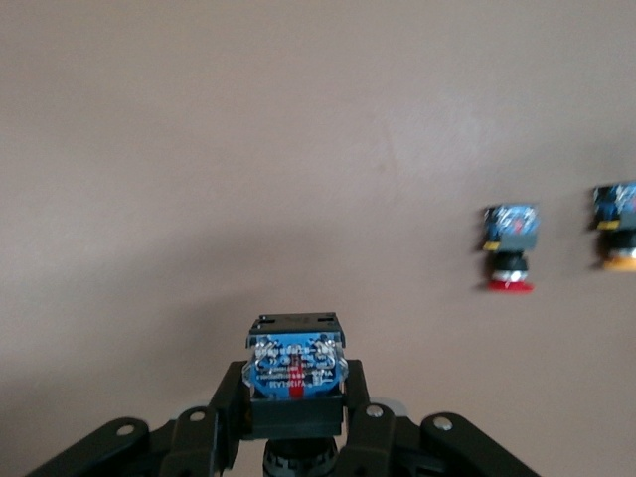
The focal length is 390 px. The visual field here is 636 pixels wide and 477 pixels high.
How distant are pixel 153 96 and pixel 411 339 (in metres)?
0.32

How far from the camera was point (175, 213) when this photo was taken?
1.147 ft

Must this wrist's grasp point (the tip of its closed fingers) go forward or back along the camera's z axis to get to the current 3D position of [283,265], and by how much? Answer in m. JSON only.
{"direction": "forward", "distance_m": 0.193}

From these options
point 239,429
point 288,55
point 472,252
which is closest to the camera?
point 239,429

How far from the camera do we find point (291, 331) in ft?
0.47

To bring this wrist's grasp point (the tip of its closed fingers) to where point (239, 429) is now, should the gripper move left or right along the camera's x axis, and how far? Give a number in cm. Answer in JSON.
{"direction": "left", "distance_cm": 1.8}

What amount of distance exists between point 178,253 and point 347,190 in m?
0.17

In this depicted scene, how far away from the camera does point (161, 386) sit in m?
0.37

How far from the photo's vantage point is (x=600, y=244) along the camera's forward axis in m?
0.36

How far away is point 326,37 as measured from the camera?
335 millimetres

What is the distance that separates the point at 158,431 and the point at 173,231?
10.16 inches

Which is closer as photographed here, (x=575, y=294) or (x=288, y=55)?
(x=288, y=55)

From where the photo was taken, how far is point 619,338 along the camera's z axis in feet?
1.21

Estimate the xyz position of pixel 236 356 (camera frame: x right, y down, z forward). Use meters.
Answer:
(-0.080, 0.111, 0.365)

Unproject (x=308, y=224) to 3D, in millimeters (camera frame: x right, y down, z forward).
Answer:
(-11, -15, 353)

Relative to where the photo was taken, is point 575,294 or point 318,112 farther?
point 575,294

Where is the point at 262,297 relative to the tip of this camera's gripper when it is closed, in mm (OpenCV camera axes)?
(-43, -6, 196)

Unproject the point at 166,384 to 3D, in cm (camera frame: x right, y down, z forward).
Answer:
(-14.8, 13.8, 36.6)

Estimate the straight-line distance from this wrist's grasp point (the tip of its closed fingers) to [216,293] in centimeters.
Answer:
21.3

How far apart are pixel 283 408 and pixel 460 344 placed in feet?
0.91

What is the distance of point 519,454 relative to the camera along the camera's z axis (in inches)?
15.00

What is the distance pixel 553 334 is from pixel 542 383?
0.05 m

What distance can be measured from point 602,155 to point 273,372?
37.0 centimetres

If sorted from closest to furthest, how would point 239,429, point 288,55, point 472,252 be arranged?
point 239,429, point 288,55, point 472,252

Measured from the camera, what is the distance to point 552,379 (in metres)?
0.37

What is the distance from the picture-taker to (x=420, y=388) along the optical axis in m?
0.37

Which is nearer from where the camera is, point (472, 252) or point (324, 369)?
point (324, 369)
